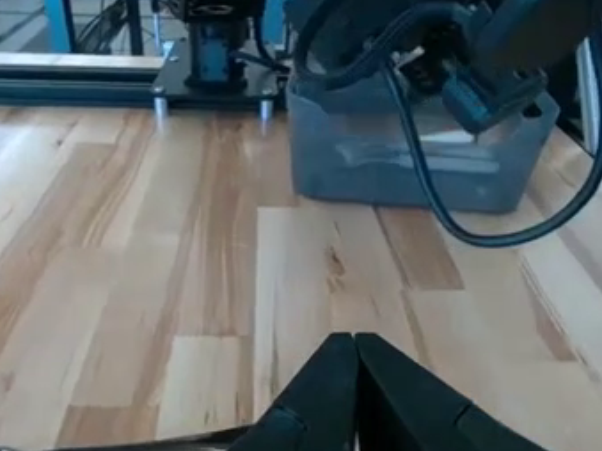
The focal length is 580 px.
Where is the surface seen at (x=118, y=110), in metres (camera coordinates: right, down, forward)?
(-0.186, -0.116, 0.595)

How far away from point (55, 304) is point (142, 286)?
0.164ft

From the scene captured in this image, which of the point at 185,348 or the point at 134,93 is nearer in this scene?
the point at 185,348

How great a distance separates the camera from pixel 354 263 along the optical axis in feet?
1.247

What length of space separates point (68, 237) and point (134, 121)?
21.2 cm

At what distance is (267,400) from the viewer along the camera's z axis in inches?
10.86

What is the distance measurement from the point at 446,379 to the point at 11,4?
210.12 inches

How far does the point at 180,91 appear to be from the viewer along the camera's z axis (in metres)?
0.592

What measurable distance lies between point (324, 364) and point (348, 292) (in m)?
0.267

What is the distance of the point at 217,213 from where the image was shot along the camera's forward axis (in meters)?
0.428

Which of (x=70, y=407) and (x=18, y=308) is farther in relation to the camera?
(x=18, y=308)

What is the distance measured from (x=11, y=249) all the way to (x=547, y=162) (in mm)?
453

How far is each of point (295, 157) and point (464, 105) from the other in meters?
0.158

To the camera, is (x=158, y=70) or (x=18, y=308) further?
(x=158, y=70)

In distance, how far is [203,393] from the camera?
278mm

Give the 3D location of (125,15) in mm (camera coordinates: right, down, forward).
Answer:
(-726, -866, 2430)

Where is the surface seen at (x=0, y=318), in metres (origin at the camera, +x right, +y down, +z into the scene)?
(-0.167, 0.052, 0.318)

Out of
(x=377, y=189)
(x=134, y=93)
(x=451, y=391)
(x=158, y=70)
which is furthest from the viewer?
(x=158, y=70)

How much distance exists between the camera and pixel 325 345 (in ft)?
0.327

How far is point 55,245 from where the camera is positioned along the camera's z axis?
0.384 m

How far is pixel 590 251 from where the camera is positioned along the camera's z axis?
0.405 m

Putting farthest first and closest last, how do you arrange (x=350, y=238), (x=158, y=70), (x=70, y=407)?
(x=158, y=70) > (x=350, y=238) > (x=70, y=407)

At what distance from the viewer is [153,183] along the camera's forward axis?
0.465 m
